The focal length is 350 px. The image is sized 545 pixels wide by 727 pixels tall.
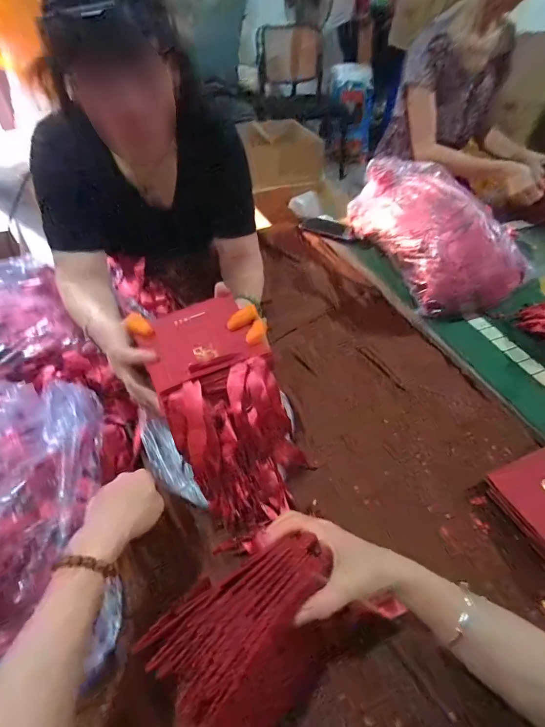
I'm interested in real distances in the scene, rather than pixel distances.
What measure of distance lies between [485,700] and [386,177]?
0.902 meters

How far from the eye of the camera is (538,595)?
403 millimetres

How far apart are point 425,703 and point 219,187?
0.824 m

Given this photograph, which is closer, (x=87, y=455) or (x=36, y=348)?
(x=87, y=455)

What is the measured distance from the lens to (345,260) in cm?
83.0

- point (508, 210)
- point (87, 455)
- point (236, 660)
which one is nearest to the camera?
point (236, 660)

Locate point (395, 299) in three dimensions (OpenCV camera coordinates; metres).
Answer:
(0.271, -0.140, 0.763)

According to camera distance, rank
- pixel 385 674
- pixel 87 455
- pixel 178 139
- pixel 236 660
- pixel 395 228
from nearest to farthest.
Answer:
pixel 236 660 → pixel 385 674 → pixel 87 455 → pixel 178 139 → pixel 395 228

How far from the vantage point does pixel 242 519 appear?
433 mm

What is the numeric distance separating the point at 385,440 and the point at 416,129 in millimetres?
1071

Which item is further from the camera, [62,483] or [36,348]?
[36,348]

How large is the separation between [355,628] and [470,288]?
631mm

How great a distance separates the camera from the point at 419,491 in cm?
48.4

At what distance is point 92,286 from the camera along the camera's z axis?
651 mm

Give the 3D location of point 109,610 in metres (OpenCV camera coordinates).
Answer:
(-0.176, 0.267, 0.375)

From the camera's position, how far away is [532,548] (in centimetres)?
43.8

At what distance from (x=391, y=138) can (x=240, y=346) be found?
46.56 inches

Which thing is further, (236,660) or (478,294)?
(478,294)

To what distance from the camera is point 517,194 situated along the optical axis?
106.5 cm

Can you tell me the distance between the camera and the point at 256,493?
1.424 ft

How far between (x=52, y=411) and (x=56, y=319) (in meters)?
0.255

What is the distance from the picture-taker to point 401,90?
1108mm

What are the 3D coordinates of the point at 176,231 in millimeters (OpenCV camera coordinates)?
(-208, -287, 755)
